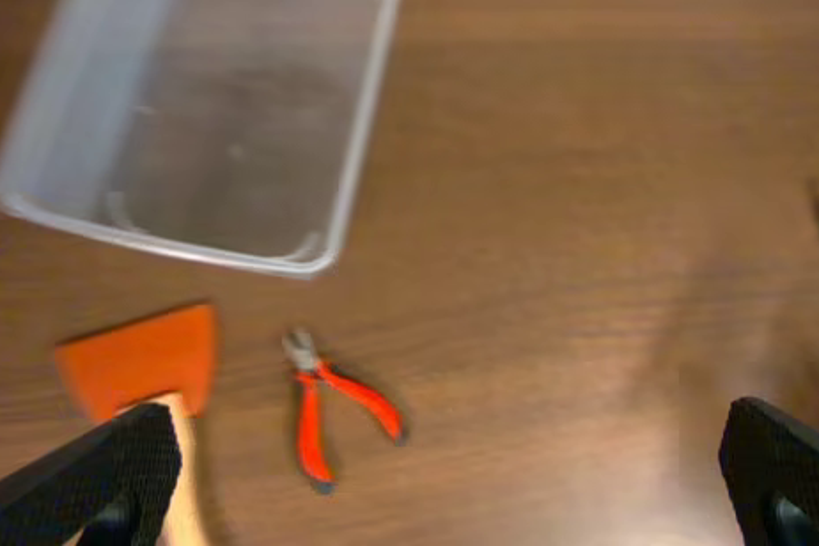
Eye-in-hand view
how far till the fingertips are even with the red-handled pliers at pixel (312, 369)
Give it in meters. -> 0.246
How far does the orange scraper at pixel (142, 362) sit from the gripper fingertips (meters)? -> 0.354
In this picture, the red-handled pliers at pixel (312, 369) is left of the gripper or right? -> left
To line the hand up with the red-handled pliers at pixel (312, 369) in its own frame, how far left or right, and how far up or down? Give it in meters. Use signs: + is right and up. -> -0.098, -0.192
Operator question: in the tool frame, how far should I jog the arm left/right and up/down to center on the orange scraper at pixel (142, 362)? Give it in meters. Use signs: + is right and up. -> -0.206, -0.174
